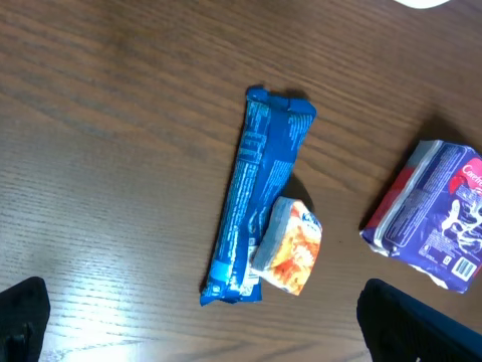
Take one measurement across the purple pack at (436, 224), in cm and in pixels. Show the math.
True size ≈ 12.5 cm
Edge pixels: (410, 265), (481, 157)
Size in the image = √((481 − 410)² + (265 − 157)²) = 129 px
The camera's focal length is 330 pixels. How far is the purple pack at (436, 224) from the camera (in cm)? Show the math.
Depth = focal length × true size ÷ size in the image = 330 × 12.5 ÷ 129 = 32.0 cm
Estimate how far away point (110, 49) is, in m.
0.246
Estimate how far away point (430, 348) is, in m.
0.067
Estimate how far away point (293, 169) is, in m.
0.312
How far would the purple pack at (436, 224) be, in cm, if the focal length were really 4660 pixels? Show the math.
Depth = focal length × true size ÷ size in the image = 4660 × 12.5 ÷ 129 = 451.6 cm
